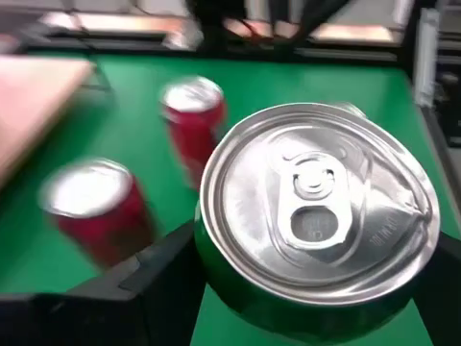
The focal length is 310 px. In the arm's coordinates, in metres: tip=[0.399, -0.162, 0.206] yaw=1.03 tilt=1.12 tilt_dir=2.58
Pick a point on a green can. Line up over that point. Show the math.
Green can: pixel (319, 214)
Where the gripper would land: (305, 230)
Offset right in the image ≈ -0.002 m
Offset up in the image ≈ -0.020 m (measured in the arm's xy plane; from this camera angle, the point appears above the landing spot)
Image right, in the arm's axes = (cos(yaw), sin(yaw)) = (cos(1.03), sin(1.03)) = (0.515, 0.857)
Image up, in the arm's axes = (-sin(yaw), cos(yaw)) = (-0.857, 0.515)
Move = offset right * image right + offset up * image up = -0.002 * (0.515, 0.857) + (-0.020) * (-0.857, 0.515) = (0.016, -0.012) m
New position = tip + move = (0.399, -0.162) + (0.016, -0.012) = (0.415, -0.174) m
Distance to move = sqrt(0.016^2 + (-0.012)^2) = 0.02000 m
Lined up already (within 0.02 m)? 0.02000 >= 0.02, so no
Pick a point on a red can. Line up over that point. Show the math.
Red can: pixel (93, 201)
Where the gripper would land: (305, 230)
Offset right in the image ≈ -0.134 m
Offset up in the image ≈ 0.074 m
Image right, in the arm's axes = (cos(yaw), sin(yaw)) = (cos(1.03), sin(1.03)) = (0.515, 0.857)
Image up, in the arm's axes = (-sin(yaw), cos(yaw)) = (-0.857, 0.515)
Move = offset right * image right + offset up * image up = -0.134 * (0.515, 0.857) + 0.074 * (-0.857, 0.515) = (-0.132, -0.077) m
New position = tip + move = (0.399, -0.162) + (-0.132, -0.077) = (0.267, -0.239) m
Distance to move = sqrt((-0.132)^2 + (-0.077)^2) = 0.153 m
Lined up already (within 0.02 m)? 0.153 >= 0.02, so no
